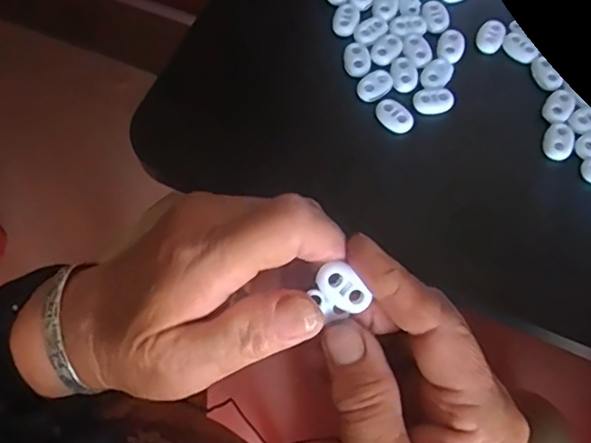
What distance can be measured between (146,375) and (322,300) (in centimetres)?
7.0

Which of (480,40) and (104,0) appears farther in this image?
(104,0)

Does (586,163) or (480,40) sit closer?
(586,163)

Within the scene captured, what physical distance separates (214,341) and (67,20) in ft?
4.35

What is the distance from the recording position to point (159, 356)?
0.20m

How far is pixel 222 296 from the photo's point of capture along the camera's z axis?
20.8cm

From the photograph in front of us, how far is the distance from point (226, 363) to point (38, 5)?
134.5 cm

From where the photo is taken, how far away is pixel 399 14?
35.0cm

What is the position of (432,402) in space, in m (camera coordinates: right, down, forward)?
(0.048, 0.063, 0.200)

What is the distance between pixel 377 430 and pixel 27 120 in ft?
4.13

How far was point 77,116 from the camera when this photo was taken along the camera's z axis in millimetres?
1281

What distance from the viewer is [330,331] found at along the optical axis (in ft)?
0.70

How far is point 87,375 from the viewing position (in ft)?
0.78

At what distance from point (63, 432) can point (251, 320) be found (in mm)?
104

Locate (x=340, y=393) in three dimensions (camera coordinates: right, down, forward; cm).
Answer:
(1.6, 6.1, 20.3)

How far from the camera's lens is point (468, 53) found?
1.140ft

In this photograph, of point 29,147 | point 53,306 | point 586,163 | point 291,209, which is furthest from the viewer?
point 29,147

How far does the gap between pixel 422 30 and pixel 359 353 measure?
0.22m

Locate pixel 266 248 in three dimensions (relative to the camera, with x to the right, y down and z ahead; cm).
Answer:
(-1.0, 0.9, 19.8)

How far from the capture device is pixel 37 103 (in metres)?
1.27

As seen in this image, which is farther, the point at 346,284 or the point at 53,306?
the point at 53,306

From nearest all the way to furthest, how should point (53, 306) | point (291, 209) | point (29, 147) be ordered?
point (291, 209), point (53, 306), point (29, 147)

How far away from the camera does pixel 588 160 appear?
0.31 meters
